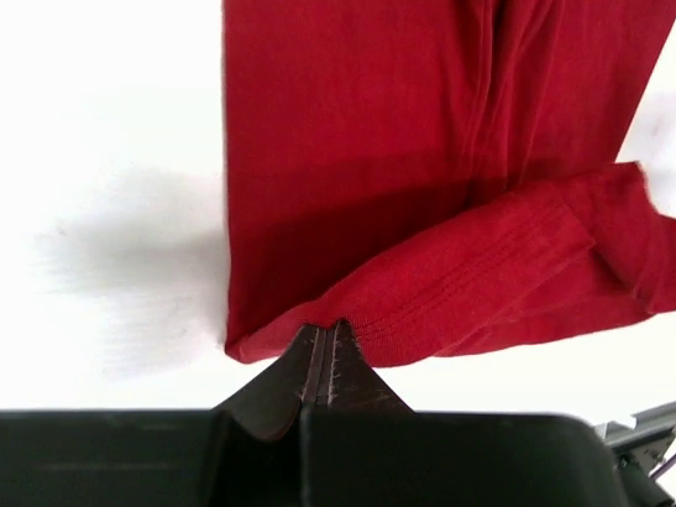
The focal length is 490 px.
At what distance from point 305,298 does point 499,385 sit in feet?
0.670

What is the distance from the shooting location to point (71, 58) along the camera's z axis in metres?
0.170

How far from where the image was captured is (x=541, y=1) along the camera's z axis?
22.6cm

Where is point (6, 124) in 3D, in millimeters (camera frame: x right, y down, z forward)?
(-116, -45, 172)

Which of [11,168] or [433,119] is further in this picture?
[433,119]

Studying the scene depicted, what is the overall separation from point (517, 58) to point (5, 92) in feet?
0.710

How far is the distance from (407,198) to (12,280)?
7.08 inches

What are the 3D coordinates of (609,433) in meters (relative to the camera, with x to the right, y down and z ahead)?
(0.298, 0.197, 0.512)

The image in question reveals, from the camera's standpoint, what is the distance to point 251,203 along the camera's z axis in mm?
220

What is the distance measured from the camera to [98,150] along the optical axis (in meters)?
0.187

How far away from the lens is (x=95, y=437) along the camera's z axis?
0.033 metres

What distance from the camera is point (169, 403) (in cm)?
25.7

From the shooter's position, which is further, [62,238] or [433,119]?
[433,119]

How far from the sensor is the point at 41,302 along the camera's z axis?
0.676 ft

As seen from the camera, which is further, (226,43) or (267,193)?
(267,193)

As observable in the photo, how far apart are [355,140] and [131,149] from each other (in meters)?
0.095

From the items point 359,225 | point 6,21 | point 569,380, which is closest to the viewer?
point 6,21

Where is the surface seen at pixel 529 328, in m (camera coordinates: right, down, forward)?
(0.117, 0.046, 0.292)

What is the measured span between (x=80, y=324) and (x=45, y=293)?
0.021 m

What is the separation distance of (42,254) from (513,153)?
230 mm

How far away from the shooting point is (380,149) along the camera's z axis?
232 mm

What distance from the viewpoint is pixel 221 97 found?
19.5 centimetres

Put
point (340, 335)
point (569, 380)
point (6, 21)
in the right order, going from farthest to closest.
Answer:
point (569, 380) > point (6, 21) > point (340, 335)
